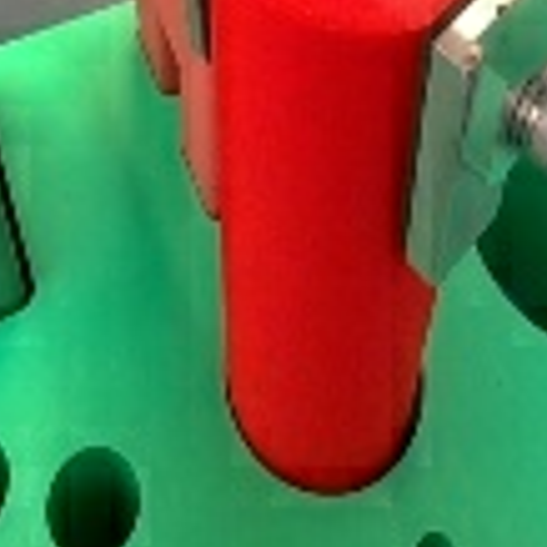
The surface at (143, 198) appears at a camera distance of 0.226 metres.
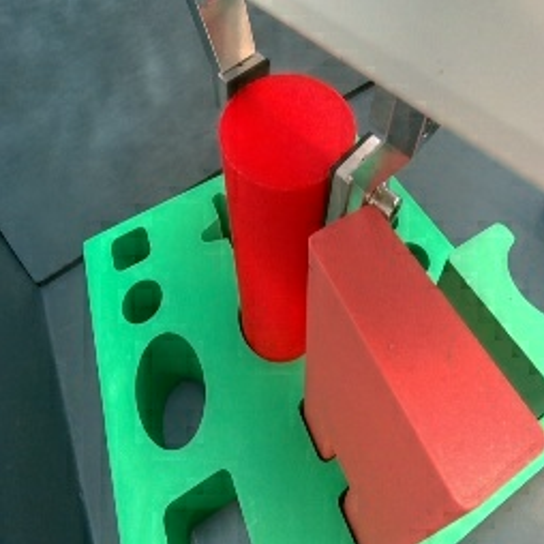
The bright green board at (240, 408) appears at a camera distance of 0.181 metres.
